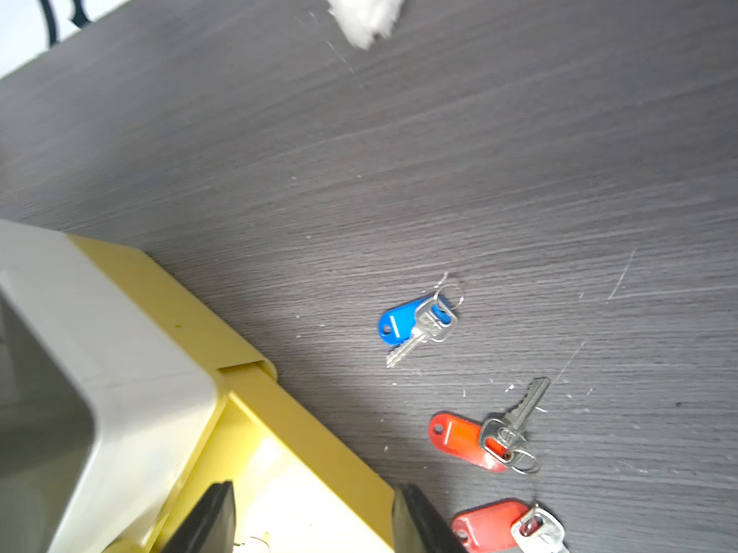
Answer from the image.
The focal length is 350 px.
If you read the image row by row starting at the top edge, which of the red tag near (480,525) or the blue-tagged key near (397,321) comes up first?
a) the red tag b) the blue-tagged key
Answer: b)
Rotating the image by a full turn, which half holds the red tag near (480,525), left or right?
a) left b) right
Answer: b)
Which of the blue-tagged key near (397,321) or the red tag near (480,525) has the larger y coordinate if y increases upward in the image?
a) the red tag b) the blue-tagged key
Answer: b)
